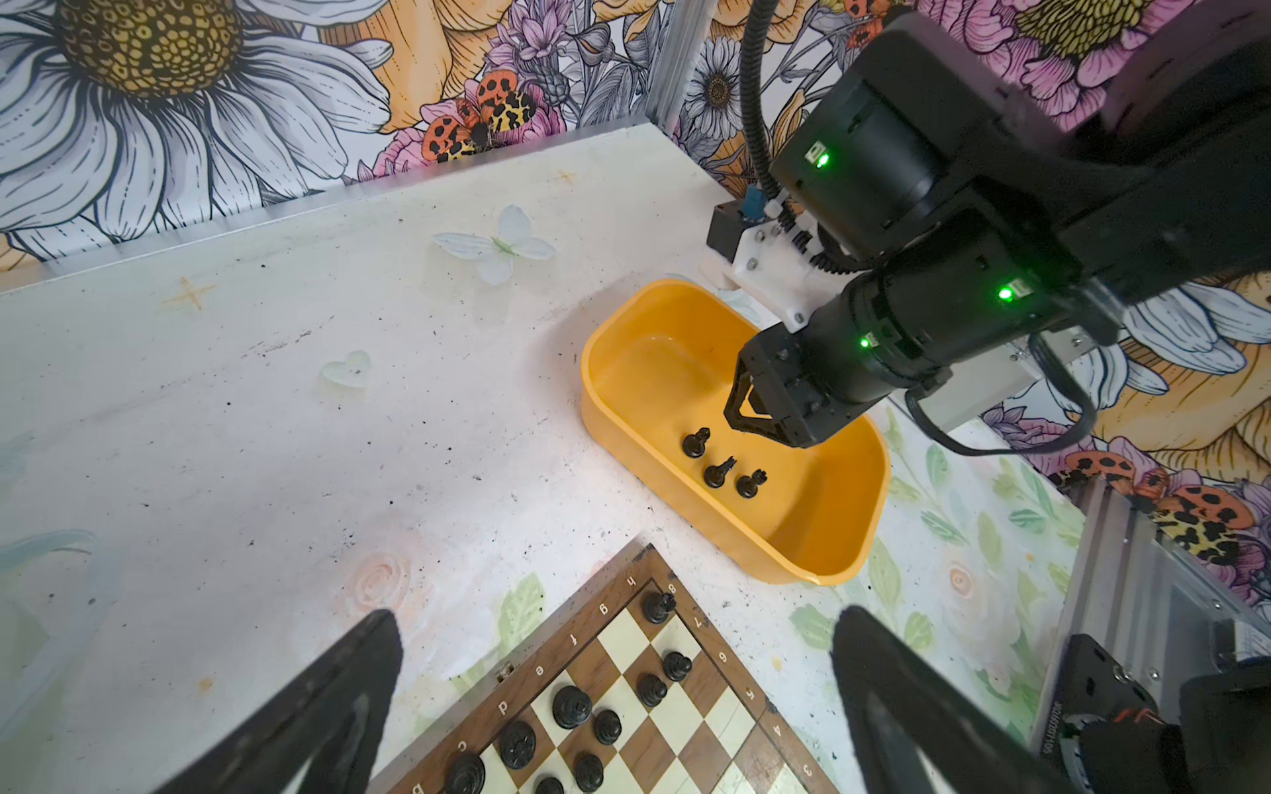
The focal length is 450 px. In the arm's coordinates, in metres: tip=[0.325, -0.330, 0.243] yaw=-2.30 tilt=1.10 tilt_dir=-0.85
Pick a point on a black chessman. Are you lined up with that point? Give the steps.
Black chessman: pixel (518, 740)
Going straight down, the gripper lands at: (530, 695)
Offset right in the picture ~ -0.004 m
Offset up in the picture ~ -0.020 m
Picture right, in the arm's axes = (cos(yaw), sin(yaw)) = (cos(-2.30), sin(-2.30)) = (-0.666, -0.746)
Picture up, in the arm's axes = (-sin(yaw), cos(yaw)) = (0.746, -0.666)
Move = offset right * picture right + offset up * picture up = -0.004 * (-0.666, -0.746) + (-0.020) * (0.746, -0.666) = (-0.012, 0.016) m
Target = tip + move = (0.325, -0.330) + (-0.012, 0.016) = (0.313, -0.314) m
Distance to move = sqrt((-0.012)**2 + 0.016**2) = 0.02000 m
Lined up (within 0.02 m)? 0.02000 >= 0.02, so no
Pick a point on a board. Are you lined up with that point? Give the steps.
Board: pixel (712, 742)
Going straight down, the gripper lands at: (530, 695)
Offset right in the picture ~ 0.113 m
Offset up in the picture ~ -0.023 m
Picture right, in the arm's axes = (cos(yaw), sin(yaw)) = (cos(-2.30), sin(-2.30)) = (-0.666, -0.746)
Picture up, in the arm's axes = (-sin(yaw), cos(yaw)) = (0.746, -0.666)
Move = offset right * picture right + offset up * picture up = 0.113 * (-0.666, -0.746) + (-0.023) * (0.746, -0.666) = (-0.092, -0.069) m
Target = tip + move = (0.325, -0.330) + (-0.092, -0.069) = (0.233, -0.399) m
Distance to move = sqrt((-0.092)**2 + (-0.069)**2) = 0.115 m
Lined up (within 0.02 m)? 0.115 >= 0.02, so no
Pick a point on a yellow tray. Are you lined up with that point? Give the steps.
Yellow tray: pixel (659, 356)
Going straight down, the gripper lands at: (530, 695)
Offset right in the picture ~ 0.097 m
Offset up in the picture ~ 0.259 m
Picture right, in the arm's axes = (cos(yaw), sin(yaw)) = (cos(-2.30), sin(-2.30)) = (-0.666, -0.746)
Picture up, in the arm's axes = (-sin(yaw), cos(yaw)) = (0.746, -0.666)
Move = offset right * picture right + offset up * picture up = 0.097 * (-0.666, -0.746) + 0.259 * (0.746, -0.666) = (0.129, -0.245) m
Target = tip + move = (0.325, -0.330) + (0.129, -0.245) = (0.454, -0.575) m
Distance to move = sqrt(0.129**2 + (-0.245)**2) = 0.277 m
Lined up (within 0.02 m)? 0.277 >= 0.02, so no
